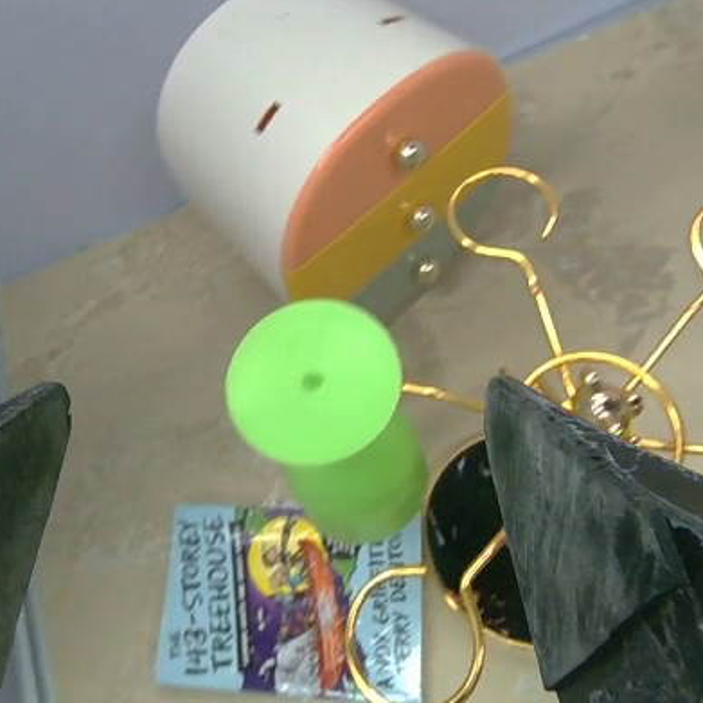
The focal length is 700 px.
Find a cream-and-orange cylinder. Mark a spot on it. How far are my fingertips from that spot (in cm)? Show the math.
Where the fingertips would meet: at (274, 395), depth ≈ 14.8 cm
Cream-and-orange cylinder: at (326, 117), depth ≈ 44.2 cm
Forward = object depth − fingertip depth = 44.2 − 14.8 = 29.4 cm
Right of the fingertips ≈ 1.7 cm
Down from the fingertips ≈ -12.6 cm
Distance = √(forward² + right² + down²) = √(29.4² + 1.7² + (-12.6)²) = 32.0 cm
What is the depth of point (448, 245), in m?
0.61
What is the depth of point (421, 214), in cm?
52.3
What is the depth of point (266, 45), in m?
0.48
